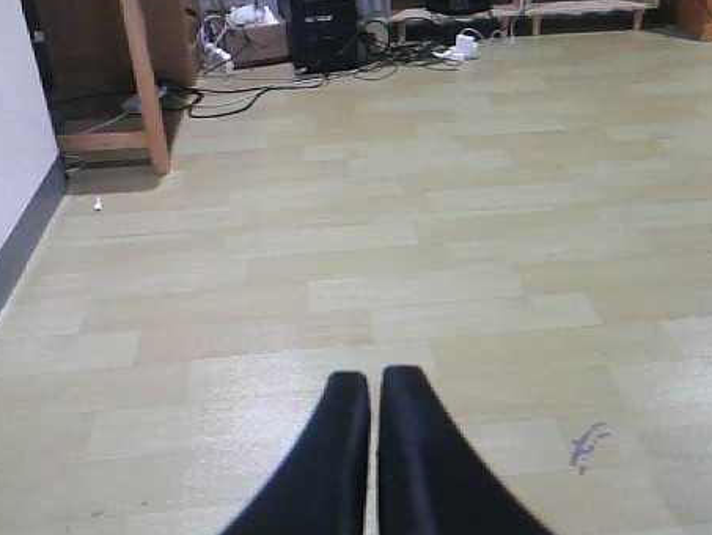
Prompt: Say the depth of the surface at (249, 257). In cm, please. Return JSON.
Response: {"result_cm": 186}

Prompt: Say the depth of the surface at (362, 442). In cm, please. Return JSON.
Response: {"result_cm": 9}

Prompt: Say the depth of the surface at (609, 213). In cm, please. Return JSON.
Response: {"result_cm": 196}

Prompt: Say the depth of the surface at (95, 351). In cm, please. Return JSON.
Response: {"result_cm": 159}

